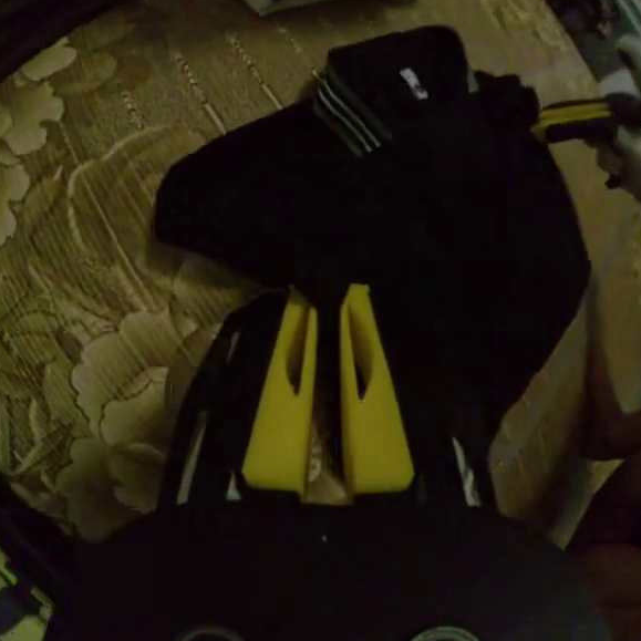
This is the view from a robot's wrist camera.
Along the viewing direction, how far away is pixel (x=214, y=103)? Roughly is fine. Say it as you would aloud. Nineteen centimetres
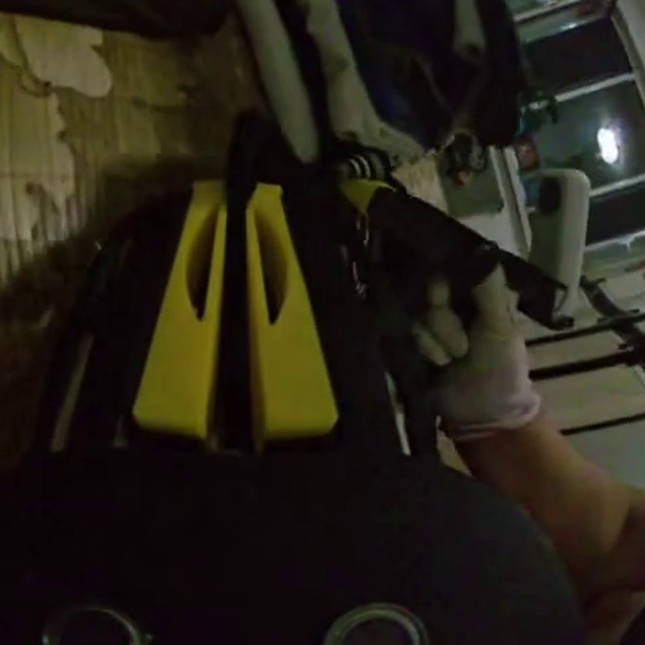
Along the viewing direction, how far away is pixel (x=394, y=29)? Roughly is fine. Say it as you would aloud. Twenty-one centimetres
